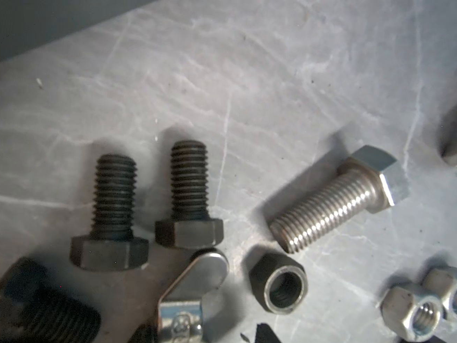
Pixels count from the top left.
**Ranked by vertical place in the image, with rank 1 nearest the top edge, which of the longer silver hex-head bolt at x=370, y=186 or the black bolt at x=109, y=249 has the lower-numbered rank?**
the longer silver hex-head bolt

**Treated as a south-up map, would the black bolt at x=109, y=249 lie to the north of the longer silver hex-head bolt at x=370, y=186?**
yes

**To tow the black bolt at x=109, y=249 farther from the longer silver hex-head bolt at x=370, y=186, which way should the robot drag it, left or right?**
left

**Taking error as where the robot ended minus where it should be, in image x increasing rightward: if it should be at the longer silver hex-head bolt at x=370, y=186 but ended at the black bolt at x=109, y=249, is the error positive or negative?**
negative

